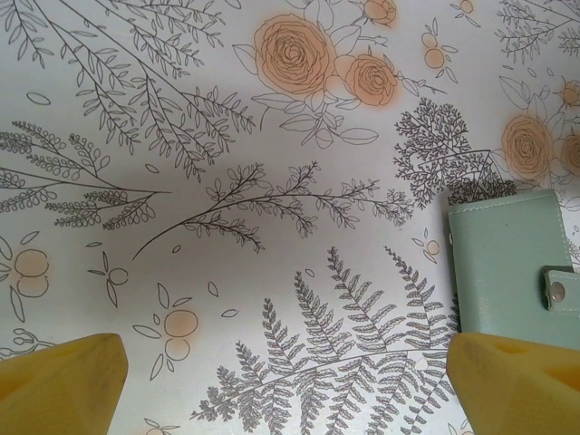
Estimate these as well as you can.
In which lateral direction, left or right, does the card holder near (x=518, y=283) sit relative to the gripper? right
Forward gap along the gripper's axis between gripper tips and the floral-printed table covering near (x=232, y=174) in cm? Roughly is fine. 8
Is the floral-printed table covering near (x=232, y=174) on the gripper's right or left side? left
After a 11 centimeters push forward along its pointing axis, is the end effector still shy of the card holder near (x=518, y=283)? No
